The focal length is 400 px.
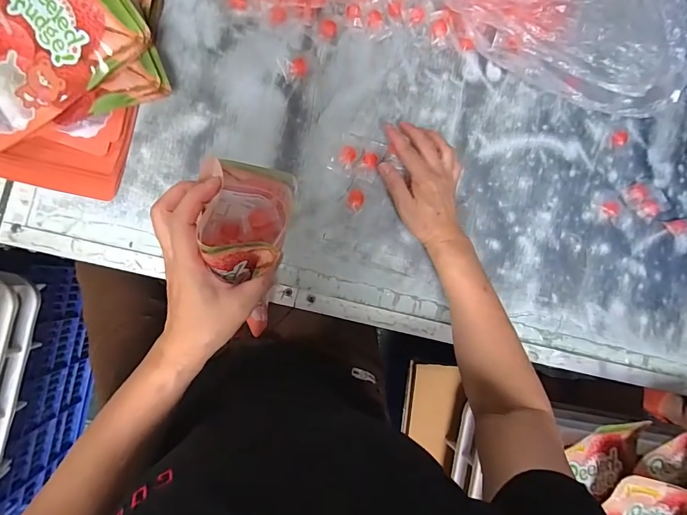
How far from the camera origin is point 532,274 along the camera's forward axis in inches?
22.34

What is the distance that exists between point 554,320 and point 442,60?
40.6cm

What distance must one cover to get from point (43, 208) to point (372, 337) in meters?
0.48

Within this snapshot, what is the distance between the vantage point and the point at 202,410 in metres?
0.44

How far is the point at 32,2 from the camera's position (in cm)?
41.0

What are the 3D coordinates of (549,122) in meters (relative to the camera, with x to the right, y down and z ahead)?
(0.304, -0.200, 0.585)

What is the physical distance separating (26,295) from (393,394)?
0.80m

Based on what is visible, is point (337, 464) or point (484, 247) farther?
point (484, 247)

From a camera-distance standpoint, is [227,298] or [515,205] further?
[515,205]

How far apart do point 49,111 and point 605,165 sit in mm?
734

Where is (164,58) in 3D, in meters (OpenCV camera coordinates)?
(-0.227, -0.254, 0.502)

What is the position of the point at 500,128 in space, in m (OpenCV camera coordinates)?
(0.226, -0.186, 0.571)

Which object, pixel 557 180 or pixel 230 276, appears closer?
pixel 230 276

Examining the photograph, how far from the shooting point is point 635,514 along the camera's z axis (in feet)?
1.58

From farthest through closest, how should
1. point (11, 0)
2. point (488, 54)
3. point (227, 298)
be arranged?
point (488, 54), point (11, 0), point (227, 298)

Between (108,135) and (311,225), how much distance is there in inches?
10.31

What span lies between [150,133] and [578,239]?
2.001 ft

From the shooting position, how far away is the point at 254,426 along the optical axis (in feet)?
1.47

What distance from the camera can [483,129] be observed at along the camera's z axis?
56.6 centimetres

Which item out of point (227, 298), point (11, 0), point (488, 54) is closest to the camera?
point (227, 298)

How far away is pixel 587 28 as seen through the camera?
491 mm

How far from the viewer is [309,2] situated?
505mm

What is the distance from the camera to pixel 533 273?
56.8 centimetres
